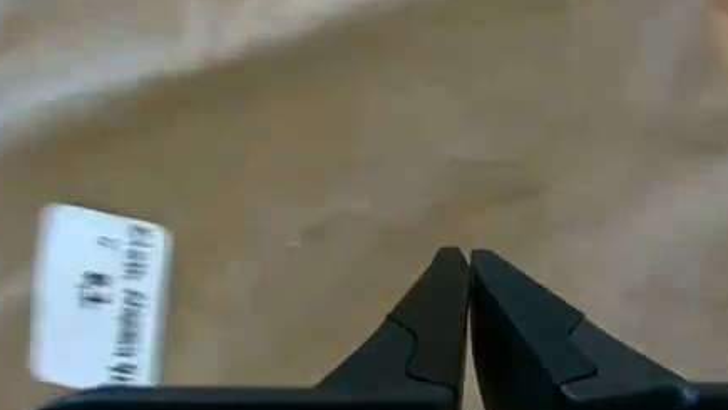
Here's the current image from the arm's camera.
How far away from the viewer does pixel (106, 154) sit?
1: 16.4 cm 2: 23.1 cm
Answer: 1: 16.4 cm
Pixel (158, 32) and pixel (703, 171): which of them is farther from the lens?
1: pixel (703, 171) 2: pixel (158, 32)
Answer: 2: pixel (158, 32)
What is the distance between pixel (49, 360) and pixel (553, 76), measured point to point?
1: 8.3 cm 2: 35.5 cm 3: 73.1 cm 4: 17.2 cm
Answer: 4: 17.2 cm
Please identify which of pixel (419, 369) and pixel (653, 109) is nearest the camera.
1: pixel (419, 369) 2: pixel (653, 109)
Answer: 1: pixel (419, 369)
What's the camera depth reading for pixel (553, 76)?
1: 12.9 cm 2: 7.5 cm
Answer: 1: 12.9 cm
